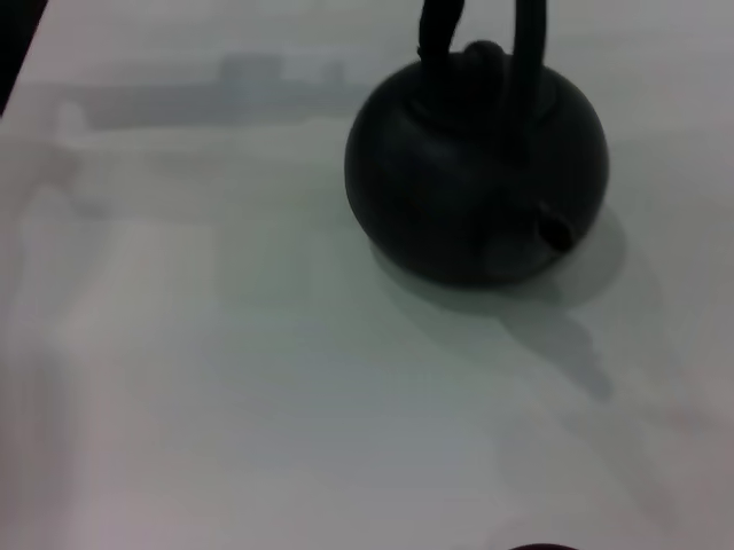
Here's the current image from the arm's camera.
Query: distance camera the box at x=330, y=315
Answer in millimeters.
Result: This photo doesn't show any box.
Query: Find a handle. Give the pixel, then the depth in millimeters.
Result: x=528, y=46, 271 mm
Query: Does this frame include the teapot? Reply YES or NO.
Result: YES
